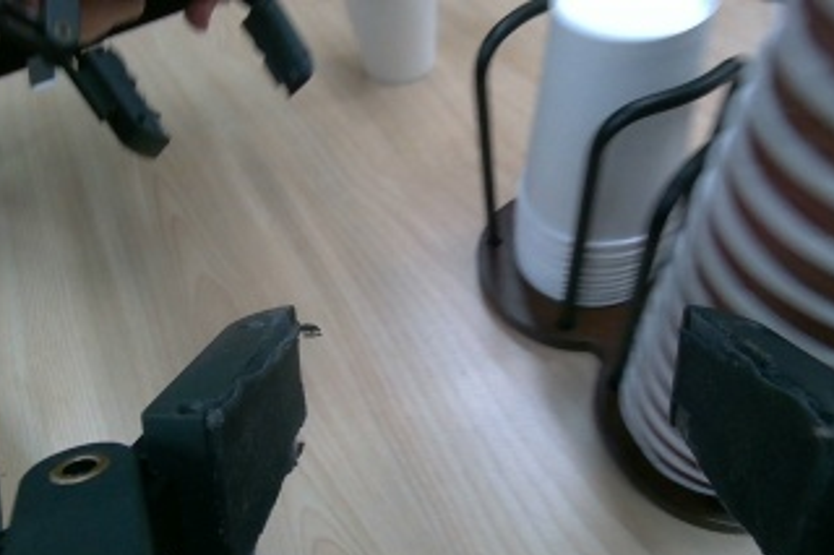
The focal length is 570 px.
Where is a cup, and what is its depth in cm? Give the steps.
Location: (387, 45)
Endpoints: (358, 41), (436, 41)
Span in the image = 436 - 358 = 78 px
True span ≈ 5.7 cm
Distance = focal length * true span / span in the image = 570 * 5.7 / 78 = 41.7 cm
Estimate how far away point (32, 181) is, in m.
0.401
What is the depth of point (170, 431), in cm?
6.5
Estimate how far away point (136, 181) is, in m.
0.390
